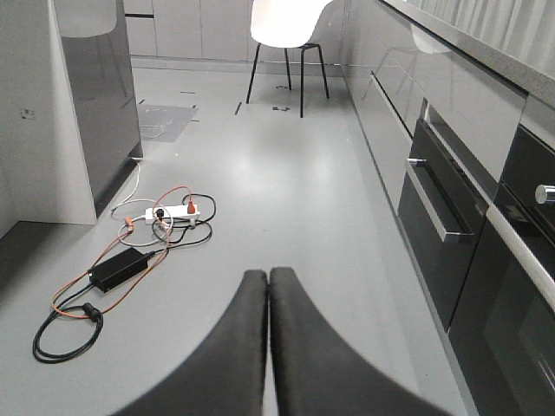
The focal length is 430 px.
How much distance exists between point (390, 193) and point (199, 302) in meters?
0.98

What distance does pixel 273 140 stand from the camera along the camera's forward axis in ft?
8.45

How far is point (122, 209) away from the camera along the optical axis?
6.105 feet

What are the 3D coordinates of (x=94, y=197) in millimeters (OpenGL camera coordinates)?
(-697, -28, -1751)

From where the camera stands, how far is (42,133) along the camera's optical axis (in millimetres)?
1566

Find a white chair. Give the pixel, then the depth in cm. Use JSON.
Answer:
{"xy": [290, 21], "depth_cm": 281.3}

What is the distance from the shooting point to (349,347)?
79mm

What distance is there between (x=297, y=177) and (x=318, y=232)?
484 mm

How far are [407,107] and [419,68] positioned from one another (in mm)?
183

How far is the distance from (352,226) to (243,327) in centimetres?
176.1

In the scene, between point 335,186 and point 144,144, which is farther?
point 144,144

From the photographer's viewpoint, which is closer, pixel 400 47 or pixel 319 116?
pixel 400 47

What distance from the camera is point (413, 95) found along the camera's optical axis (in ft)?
5.06

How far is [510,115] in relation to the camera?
0.85 metres

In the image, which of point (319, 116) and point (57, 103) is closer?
point (57, 103)

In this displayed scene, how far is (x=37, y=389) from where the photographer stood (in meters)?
1.10

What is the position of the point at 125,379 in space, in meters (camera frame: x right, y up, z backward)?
(-0.372, -0.498, -1.139)

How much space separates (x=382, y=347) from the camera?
125.9 cm
